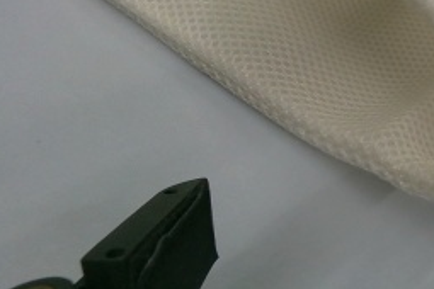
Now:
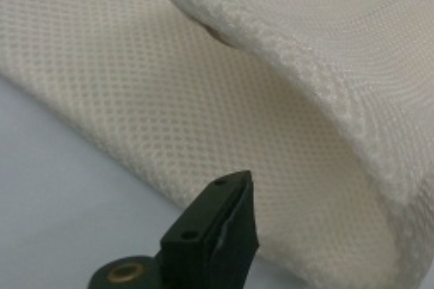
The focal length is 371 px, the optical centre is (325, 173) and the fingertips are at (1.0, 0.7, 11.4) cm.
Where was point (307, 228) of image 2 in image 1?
[393, 133]
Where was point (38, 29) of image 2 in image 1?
out of view
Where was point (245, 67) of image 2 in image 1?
out of view
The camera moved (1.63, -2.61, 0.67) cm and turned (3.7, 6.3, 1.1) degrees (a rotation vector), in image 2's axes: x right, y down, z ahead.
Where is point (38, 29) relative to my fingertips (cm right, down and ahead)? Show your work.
Same point in image 1: out of view, so can't triangulate
Estimated depth ≈ 17.2 cm
Right of the camera ≈ -13.5 cm
Down from the camera ≈ -6.8 cm
Offset = (right, down, depth) - fingertips = (-13.5, -6.8, 17.2) - (1.0, 0.7, 11.4) = (-14.5, -7.5, 5.8) cm
Between the fingers? no
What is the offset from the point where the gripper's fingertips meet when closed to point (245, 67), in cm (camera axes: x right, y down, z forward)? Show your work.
Same point in image 1: out of view, so can't triangulate
Estimated depth ≈ 18.7 cm
Right of the camera = (x - centre x) · depth / focal length = (245 - 325) · 18.7 / 371 = -4.0 cm
Down from the camera = (y - centre y) · depth / focal length = (67 - 173) · 18.7 / 371 = -5.3 cm
Offset = (right, down, depth) - fingertips = (-4.0, -5.3, 18.7) - (1.0, 0.7, 11.4) = (-5.0, -6.0, 7.3) cm
Between the fingers? no
